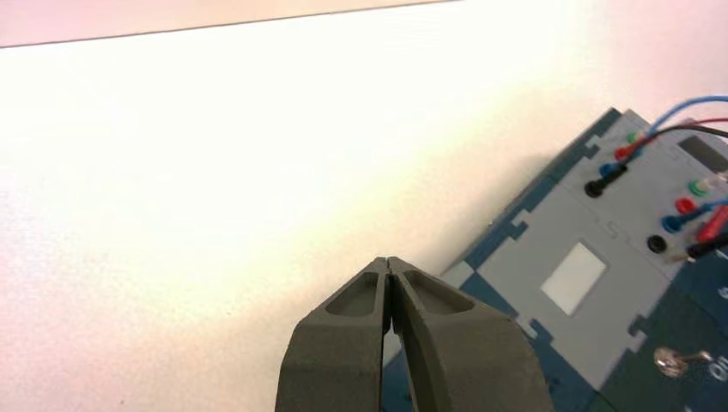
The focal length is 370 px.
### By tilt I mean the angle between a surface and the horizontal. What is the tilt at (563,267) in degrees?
1

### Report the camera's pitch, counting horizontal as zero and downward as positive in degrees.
67

